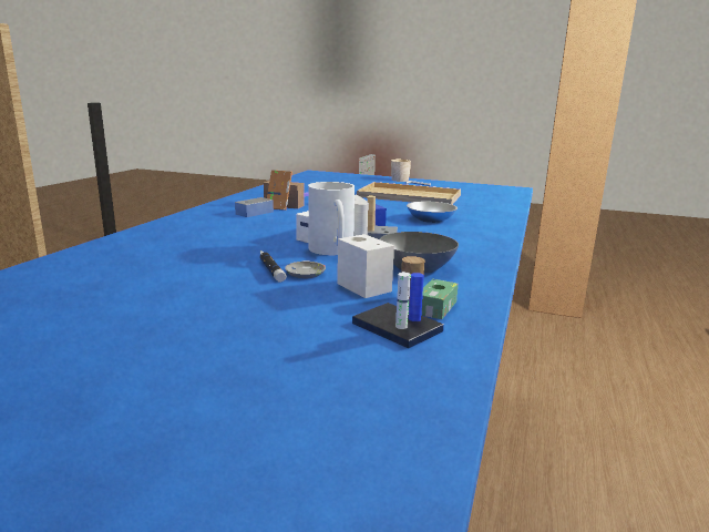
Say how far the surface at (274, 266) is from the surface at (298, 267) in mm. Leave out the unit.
50
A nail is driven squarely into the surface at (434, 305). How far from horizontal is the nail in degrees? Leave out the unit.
0
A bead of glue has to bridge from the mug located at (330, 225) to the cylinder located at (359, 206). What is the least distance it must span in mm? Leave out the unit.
19
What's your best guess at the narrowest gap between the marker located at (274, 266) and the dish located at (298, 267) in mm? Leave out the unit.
6
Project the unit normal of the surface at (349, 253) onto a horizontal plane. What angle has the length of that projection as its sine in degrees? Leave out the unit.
90
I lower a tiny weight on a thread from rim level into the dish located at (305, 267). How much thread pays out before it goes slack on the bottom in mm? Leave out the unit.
7
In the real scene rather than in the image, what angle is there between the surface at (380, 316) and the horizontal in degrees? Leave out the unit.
0
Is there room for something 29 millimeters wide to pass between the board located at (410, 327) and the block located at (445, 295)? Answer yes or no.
no
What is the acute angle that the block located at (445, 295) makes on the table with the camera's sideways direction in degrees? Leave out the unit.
64
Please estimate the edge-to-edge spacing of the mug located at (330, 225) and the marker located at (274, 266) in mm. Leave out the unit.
83
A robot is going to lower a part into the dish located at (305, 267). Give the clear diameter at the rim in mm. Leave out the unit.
57
